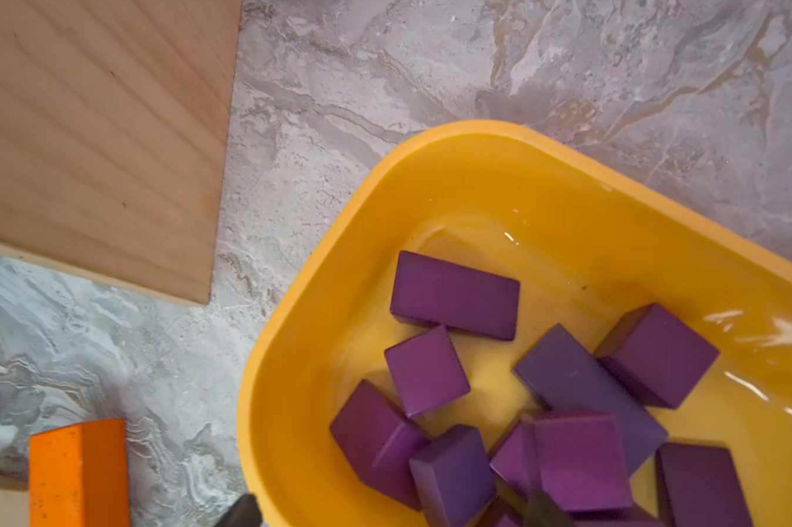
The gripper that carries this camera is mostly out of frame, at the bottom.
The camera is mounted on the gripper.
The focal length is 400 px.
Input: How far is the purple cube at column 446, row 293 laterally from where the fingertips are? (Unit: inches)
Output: Right 1.1in
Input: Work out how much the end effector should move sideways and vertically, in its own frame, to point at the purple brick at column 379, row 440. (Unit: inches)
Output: Left 0.1in and down 1.7in
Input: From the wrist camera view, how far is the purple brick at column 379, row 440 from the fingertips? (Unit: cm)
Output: Roughly 7.7cm
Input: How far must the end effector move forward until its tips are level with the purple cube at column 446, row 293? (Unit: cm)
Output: Roughly 10.6cm
